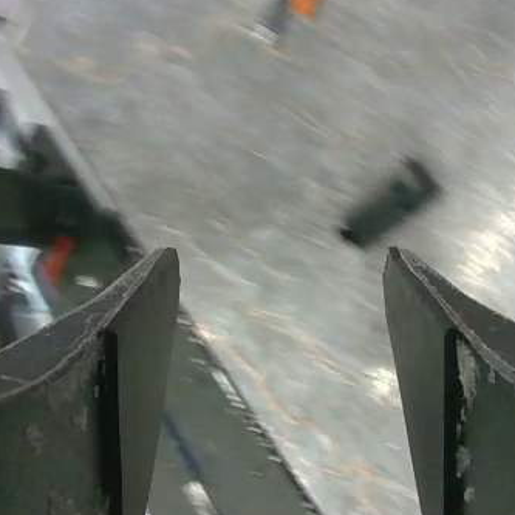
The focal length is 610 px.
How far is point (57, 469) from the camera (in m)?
0.067
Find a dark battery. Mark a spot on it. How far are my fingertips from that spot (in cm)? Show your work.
Where the fingertips would meet: pixel (278, 262), depth ~ 14.9 cm
Dark battery: pixel (409, 187), depth ~ 33.5 cm
Forward = object depth - fingertip depth = 33.5 - 14.9 = 18.6 cm
Right of the fingertips ~ 6.9 cm
Down from the fingertips ~ -1.8 cm
Distance = sqrt(forward**2 + right**2 + down**2) = sqrt(18.6**2 + 6.9**2 + (-1.8)**2) = 19.9 cm
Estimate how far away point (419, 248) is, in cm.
32.8
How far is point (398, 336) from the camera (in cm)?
12.5
